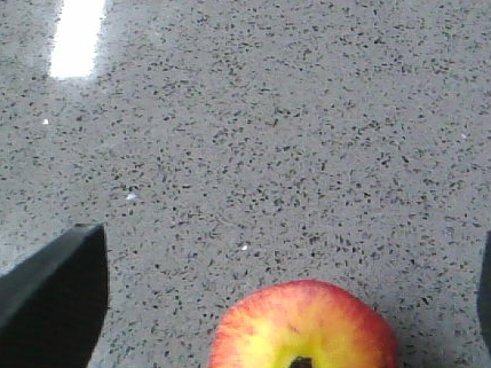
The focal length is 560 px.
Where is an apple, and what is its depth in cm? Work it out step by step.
Location: (301, 351)
Edge pixels: (212, 349), (395, 349)
Apparent span = 395 - 212 = 183 px
True span ~ 6.0 cm
Distance from the camera = focal length * true span / apparent span = 560 * 6.0 / 183 = 18.4 cm
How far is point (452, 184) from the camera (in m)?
0.271
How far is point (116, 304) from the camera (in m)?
0.251
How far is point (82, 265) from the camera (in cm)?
10.3
